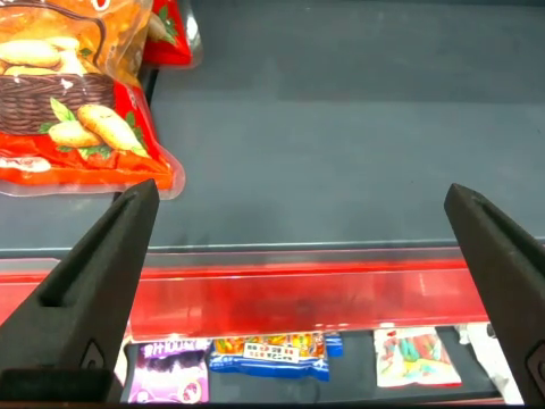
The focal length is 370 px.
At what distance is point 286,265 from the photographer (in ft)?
0.602

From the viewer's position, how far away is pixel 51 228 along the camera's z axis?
0.183 metres

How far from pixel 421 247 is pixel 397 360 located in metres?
0.386

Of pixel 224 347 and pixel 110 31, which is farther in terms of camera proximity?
pixel 224 347

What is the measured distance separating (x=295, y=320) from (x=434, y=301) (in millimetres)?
73

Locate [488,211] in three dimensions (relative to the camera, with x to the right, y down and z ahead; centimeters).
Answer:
(6.4, 0.2, 10.8)

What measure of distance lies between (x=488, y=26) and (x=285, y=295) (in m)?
0.345

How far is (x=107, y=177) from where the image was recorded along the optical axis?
0.643 ft

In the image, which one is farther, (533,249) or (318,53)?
(318,53)

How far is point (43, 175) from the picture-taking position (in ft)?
0.631

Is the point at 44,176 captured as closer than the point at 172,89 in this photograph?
Yes

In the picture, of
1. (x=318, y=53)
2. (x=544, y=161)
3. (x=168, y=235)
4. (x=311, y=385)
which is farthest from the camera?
(x=311, y=385)

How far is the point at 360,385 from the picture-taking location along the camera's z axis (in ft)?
1.626

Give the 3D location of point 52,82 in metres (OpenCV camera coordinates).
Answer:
(-0.100, -0.056, 0.170)

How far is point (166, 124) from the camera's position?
23.8 cm

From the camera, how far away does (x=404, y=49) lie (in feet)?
1.052

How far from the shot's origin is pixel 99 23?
0.616ft

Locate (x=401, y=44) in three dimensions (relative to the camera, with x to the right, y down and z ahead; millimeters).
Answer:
(114, -141, 326)

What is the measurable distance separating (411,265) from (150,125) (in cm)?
15.5

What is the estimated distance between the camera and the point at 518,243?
0.317 feet

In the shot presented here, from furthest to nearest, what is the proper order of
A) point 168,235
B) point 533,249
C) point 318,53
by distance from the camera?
1. point 318,53
2. point 168,235
3. point 533,249

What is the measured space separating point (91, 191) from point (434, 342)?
50.7cm

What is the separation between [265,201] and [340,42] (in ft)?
0.632
